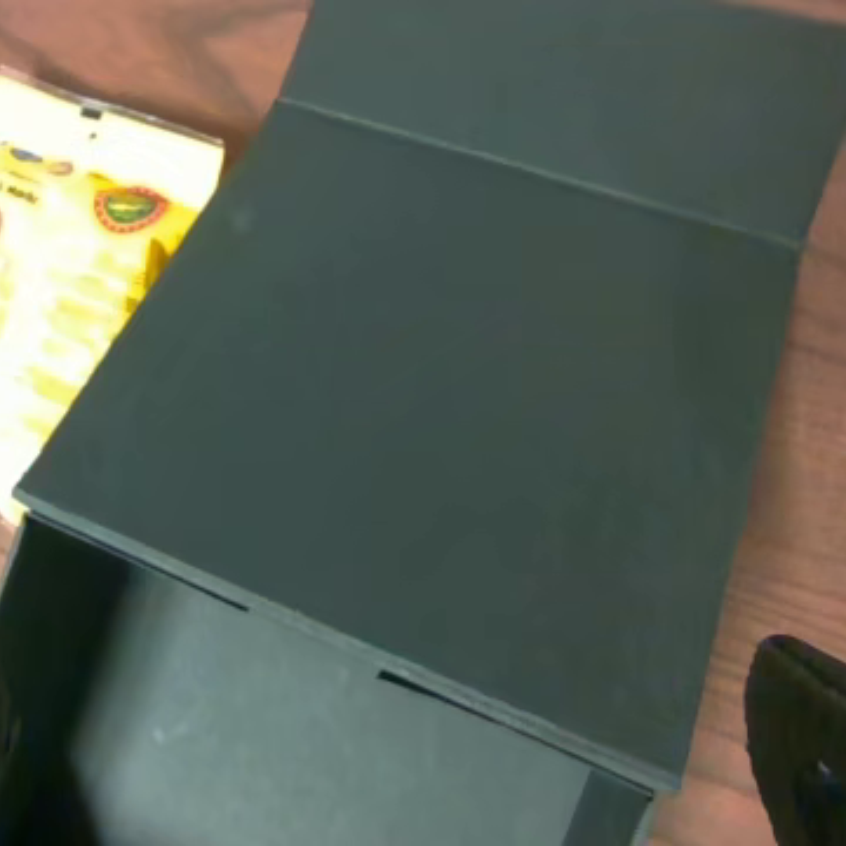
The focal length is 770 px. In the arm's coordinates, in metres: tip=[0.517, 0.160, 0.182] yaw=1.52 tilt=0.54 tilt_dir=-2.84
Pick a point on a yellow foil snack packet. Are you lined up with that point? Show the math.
Yellow foil snack packet: pixel (81, 189)
Going straight down, the gripper lands at: (451, 579)
Error right in the picture: about -0.145 m
Error up in the picture: about 0.137 m
Picture right, in the arm's axes = (cos(yaw), sin(yaw)) = (cos(1.52), sin(1.52)) = (0.051, 0.999)
Picture up, in the arm's axes = (-sin(yaw), cos(yaw)) = (-0.999, 0.051)
Move = error right * picture right + error up * picture up = -0.145 * (0.051, 0.999) + 0.137 * (-0.999, 0.051) = (-0.144, -0.138) m
Target = tip + move = (0.517, 0.160) + (-0.144, -0.138) = (0.373, 0.022) m
Length of the move = sqrt((-0.144)^2 + (-0.138)^2) = 0.199 m
Lined up (within 0.02 m)? 0.199 >= 0.02, so no
